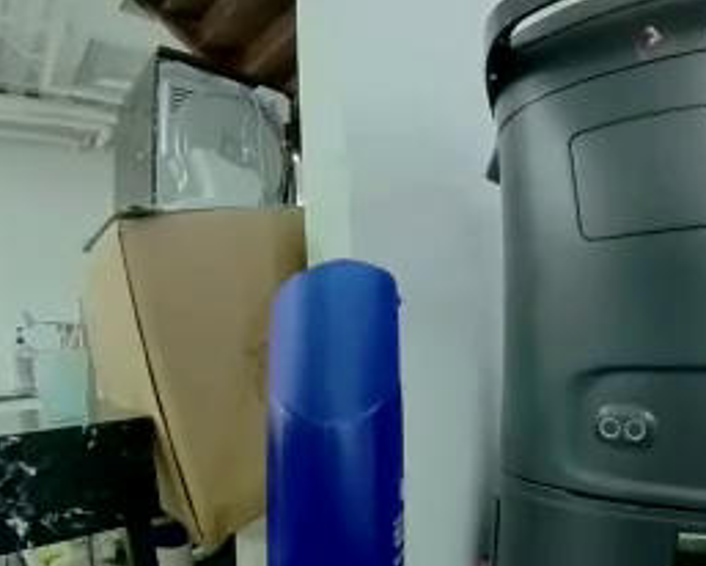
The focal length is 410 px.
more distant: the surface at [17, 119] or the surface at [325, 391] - the surface at [17, 119]
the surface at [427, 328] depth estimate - 64.6 centimeters
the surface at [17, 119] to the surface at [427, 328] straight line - 313.8 centimeters
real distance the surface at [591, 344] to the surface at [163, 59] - 157.1 centimeters
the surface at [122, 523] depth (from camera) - 45.3 centimeters
